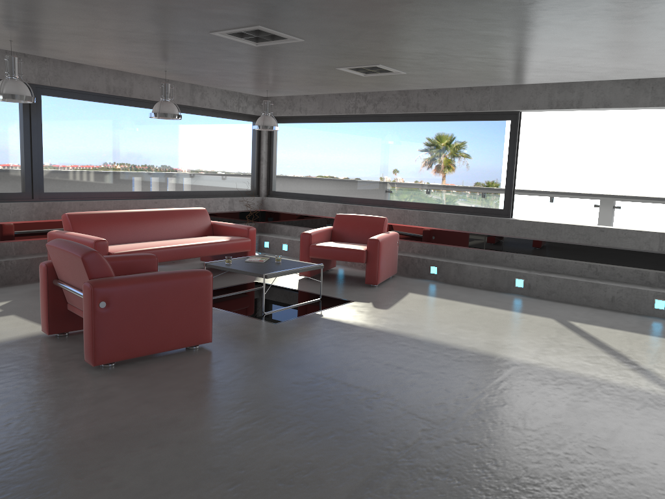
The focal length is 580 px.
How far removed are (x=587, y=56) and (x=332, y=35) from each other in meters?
2.27

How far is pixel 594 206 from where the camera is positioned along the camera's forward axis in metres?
9.66

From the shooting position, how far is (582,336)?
229 inches

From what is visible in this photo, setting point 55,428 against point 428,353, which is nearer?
point 55,428

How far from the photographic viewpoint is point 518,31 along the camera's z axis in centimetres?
431

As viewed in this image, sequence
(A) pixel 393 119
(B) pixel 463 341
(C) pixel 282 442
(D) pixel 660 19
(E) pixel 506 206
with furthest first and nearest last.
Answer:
(A) pixel 393 119, (E) pixel 506 206, (B) pixel 463 341, (D) pixel 660 19, (C) pixel 282 442

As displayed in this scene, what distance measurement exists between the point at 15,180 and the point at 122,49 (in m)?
2.77

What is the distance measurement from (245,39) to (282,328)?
106 inches

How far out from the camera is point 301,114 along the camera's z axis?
1013cm

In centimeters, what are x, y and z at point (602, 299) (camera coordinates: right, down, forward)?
(334, 61, 712)

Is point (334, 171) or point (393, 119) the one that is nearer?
point (393, 119)

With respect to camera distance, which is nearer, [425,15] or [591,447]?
[591,447]

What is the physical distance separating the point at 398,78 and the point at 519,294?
10.8 feet

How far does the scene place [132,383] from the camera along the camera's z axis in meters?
4.09

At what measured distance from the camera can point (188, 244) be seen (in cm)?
742

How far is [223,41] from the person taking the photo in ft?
16.8

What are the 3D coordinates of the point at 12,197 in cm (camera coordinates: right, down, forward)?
(-405, -66, 729)

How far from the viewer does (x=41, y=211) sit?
7510 mm

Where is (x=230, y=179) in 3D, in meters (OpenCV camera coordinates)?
(-1.84, -1.26, 10.33)

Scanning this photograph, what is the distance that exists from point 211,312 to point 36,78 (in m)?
4.48

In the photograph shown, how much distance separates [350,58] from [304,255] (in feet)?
10.3

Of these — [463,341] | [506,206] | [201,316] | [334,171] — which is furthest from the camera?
[334,171]

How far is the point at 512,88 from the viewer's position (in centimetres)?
792
